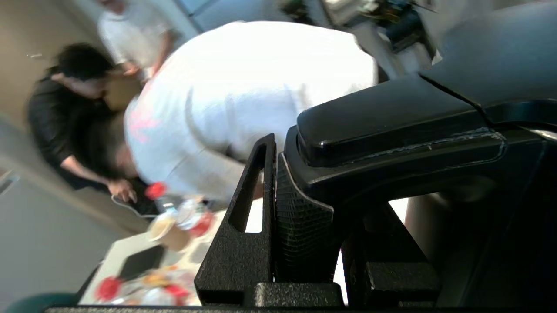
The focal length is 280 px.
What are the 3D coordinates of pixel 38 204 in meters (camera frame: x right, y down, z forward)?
(-1.467, 0.280, 1.716)

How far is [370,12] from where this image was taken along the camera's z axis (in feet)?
3.724

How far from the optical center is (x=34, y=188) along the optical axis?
5.643 feet

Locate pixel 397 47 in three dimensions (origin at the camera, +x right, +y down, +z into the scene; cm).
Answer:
(51.4, -47.6, 119.8)

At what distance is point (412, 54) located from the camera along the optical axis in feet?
4.029

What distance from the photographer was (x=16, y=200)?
5.386ft

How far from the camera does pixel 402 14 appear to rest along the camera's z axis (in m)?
1.114

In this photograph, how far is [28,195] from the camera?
1.688 m

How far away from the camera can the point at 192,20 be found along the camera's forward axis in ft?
4.992

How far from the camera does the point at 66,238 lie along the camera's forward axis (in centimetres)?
178.5

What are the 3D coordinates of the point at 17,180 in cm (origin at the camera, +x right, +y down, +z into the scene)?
(-154.6, 13.0, 166.5)

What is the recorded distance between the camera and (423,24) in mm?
1124
